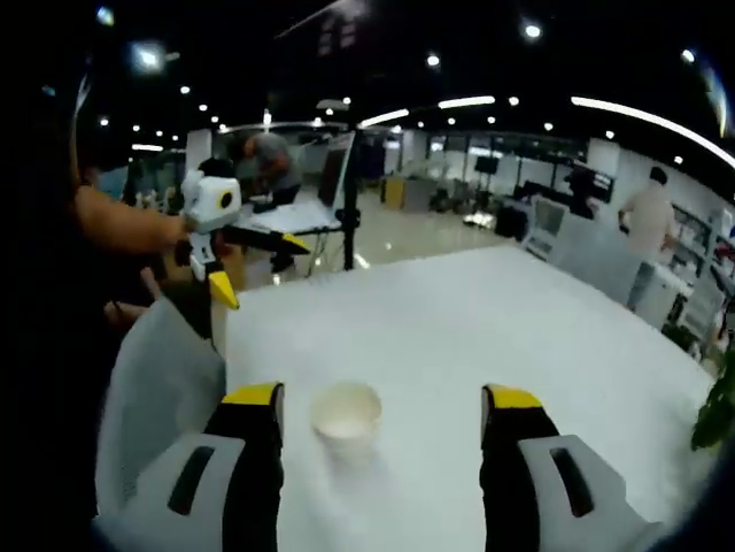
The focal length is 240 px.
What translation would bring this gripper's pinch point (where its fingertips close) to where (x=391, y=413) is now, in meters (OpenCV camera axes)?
(0.006, 0.136, 0.184)

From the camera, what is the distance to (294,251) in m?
0.350

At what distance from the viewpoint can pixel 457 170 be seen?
5.103 m

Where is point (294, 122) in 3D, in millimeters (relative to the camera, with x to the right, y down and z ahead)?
(-2243, -4180, 5210)

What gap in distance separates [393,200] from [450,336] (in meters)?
5.343

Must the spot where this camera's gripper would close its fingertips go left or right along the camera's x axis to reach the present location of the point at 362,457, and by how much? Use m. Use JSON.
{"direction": "left", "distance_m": 0.032}

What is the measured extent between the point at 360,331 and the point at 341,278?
233mm

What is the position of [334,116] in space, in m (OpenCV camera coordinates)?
(-1.174, -4.328, 5.345)

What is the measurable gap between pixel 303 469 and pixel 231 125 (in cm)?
736.6

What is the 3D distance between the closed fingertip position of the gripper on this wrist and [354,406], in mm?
107

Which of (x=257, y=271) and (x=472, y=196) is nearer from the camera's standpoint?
(x=257, y=271)

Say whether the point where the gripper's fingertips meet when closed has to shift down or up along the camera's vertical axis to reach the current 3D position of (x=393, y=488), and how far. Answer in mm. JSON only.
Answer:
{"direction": "down", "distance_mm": 189}

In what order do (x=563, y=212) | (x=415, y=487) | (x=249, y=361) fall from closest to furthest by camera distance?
(x=415, y=487)
(x=249, y=361)
(x=563, y=212)

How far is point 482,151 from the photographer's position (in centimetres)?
470.1

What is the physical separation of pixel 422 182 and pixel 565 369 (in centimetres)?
541.7

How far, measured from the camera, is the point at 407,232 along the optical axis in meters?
3.935

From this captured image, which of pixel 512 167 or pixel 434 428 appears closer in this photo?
pixel 434 428

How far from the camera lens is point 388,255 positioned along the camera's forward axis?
306.3 cm

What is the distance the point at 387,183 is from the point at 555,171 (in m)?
3.964

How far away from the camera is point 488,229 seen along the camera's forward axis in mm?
4545

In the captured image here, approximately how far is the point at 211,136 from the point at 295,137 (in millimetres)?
2353

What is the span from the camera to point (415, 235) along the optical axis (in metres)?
3.861

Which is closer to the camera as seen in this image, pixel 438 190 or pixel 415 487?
pixel 415 487

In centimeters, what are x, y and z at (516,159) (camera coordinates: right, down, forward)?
(312.7, -274.6, 441.7)

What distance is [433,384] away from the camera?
1.190ft

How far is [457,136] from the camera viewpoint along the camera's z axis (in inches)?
188.21

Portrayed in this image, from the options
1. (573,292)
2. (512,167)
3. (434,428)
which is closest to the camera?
(434,428)
